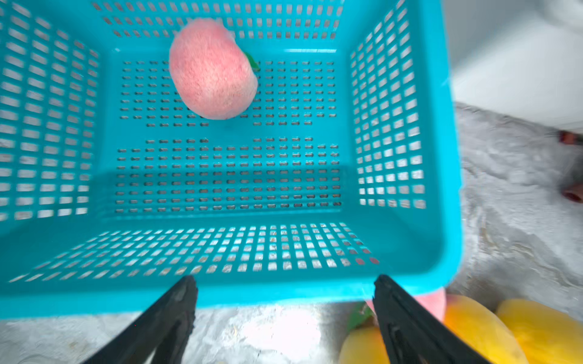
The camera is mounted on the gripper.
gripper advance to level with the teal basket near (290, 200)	13.1 cm
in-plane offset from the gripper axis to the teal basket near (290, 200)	right by 0.4 cm, down by 4.3 cm
